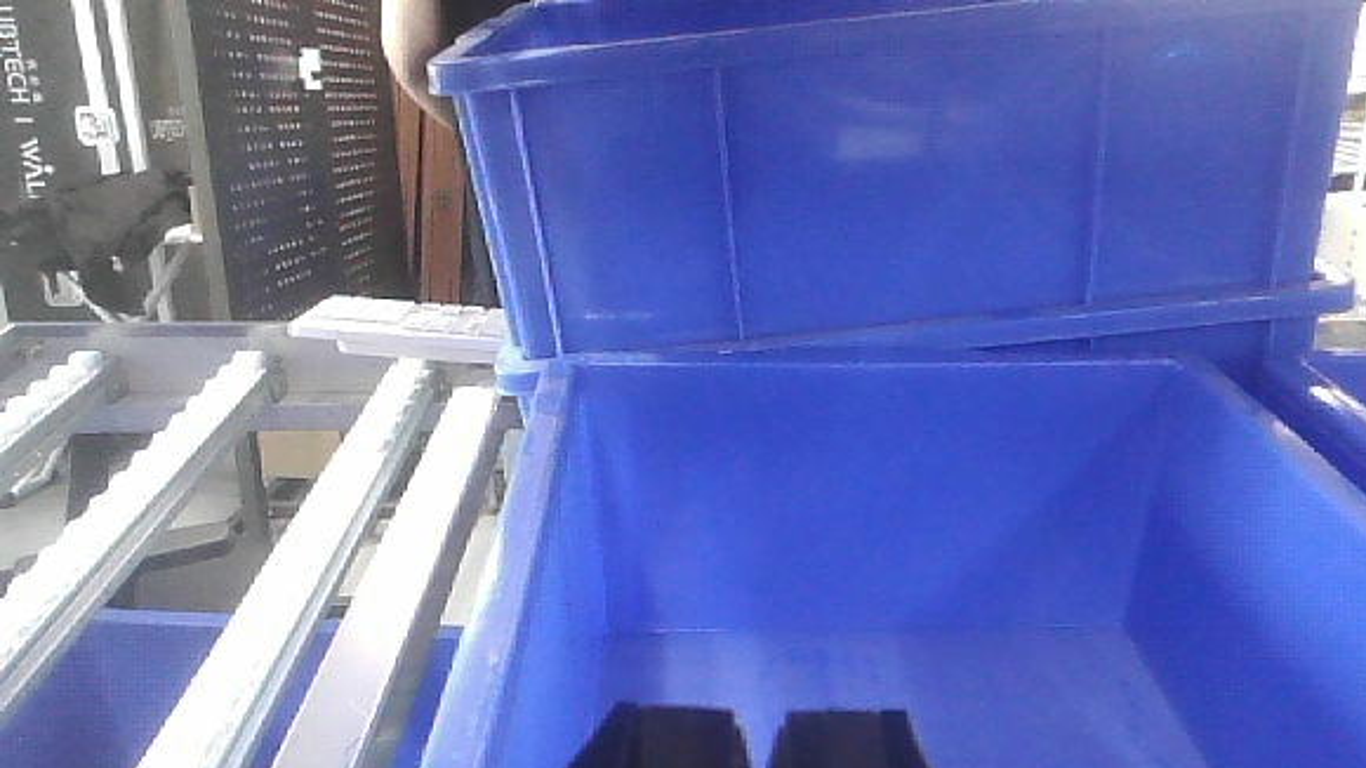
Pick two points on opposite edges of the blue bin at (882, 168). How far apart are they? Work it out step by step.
Real size ~ 42.9 cm
Edge pixels: (477, 181), (1329, 155)
Size in the image = sqrt((1329 - 477)**2 + (181 - 155)**2) = 852 px
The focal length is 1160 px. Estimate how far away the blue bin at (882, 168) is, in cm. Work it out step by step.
Distance = focal length * real size / size in the image = 1160 * 42.9 / 852 = 58.4 cm
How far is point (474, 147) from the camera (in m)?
0.562
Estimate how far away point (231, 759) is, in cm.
59.8
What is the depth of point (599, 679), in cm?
62.0
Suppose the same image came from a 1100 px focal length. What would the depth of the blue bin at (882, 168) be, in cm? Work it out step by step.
Distance = focal length * real size / size in the image = 1100 * 42.9 / 852 = 55.4 cm
